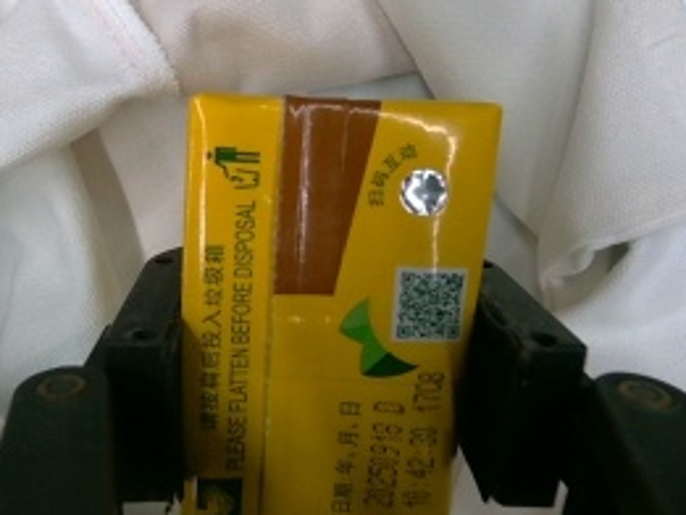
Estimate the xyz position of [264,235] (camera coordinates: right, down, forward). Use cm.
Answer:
(-0.9, -0.2, 6.2)

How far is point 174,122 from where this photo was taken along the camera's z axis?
16.8 cm

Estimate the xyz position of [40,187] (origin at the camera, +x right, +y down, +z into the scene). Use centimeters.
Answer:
(-8.1, -1.9, 14.4)

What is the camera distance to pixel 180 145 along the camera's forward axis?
169 millimetres

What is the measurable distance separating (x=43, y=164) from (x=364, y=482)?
0.119 meters

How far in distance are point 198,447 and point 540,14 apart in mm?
140

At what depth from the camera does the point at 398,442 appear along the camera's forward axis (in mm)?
71

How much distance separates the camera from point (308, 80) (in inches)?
6.56

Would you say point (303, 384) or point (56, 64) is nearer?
point (303, 384)

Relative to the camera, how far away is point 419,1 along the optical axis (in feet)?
0.507

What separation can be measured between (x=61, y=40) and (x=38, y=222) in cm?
5.0

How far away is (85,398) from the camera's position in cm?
5.9

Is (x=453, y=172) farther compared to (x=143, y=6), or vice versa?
(x=143, y=6)

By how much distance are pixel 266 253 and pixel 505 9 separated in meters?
0.123

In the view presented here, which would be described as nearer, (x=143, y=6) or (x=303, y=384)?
(x=303, y=384)

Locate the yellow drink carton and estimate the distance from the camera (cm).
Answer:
(335, 327), 6.6 cm

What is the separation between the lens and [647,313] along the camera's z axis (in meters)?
0.166

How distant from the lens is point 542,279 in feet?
0.535
